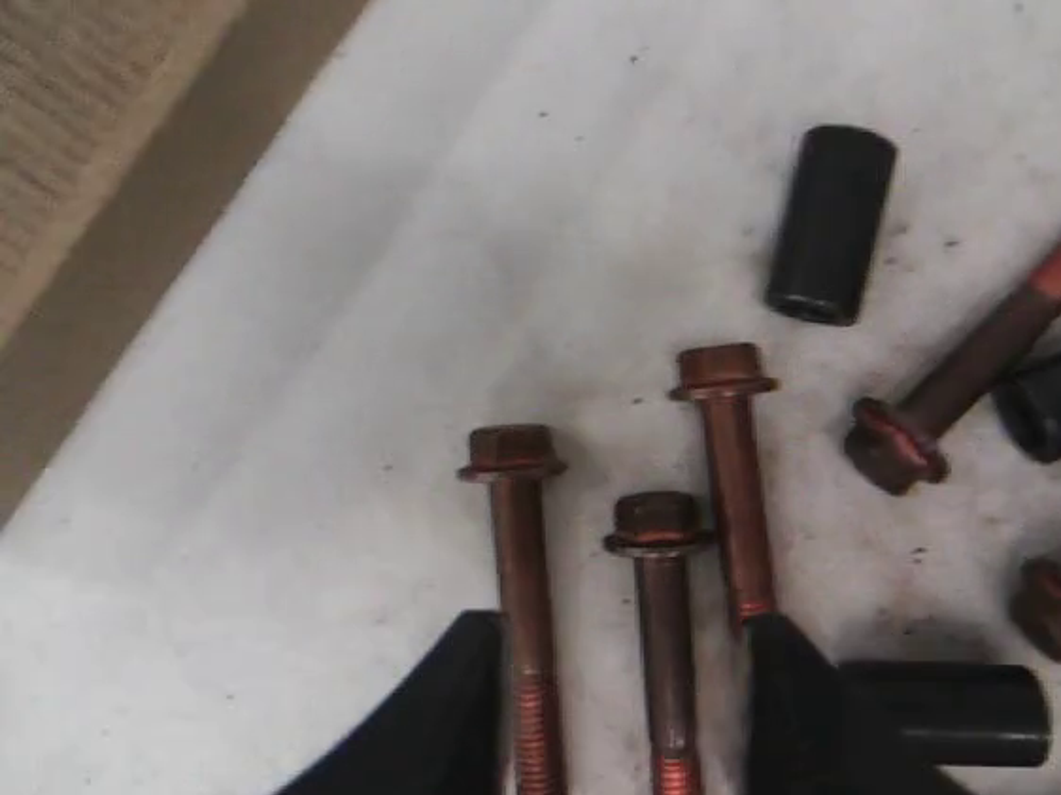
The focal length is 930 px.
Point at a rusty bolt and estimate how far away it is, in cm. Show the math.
Pixel: (720, 376)
Edge pixels: (712, 347), (773, 573)
Size in the image = √((773 - 712)² + (573 - 347)²) = 234 px
Real size ≈ 4.3 cm
Distance from the camera = focal length · real size / size in the image = 930 · 4.3 / 234 = 17.1 cm
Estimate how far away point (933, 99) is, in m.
0.182
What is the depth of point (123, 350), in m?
0.175
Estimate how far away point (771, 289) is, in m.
0.170
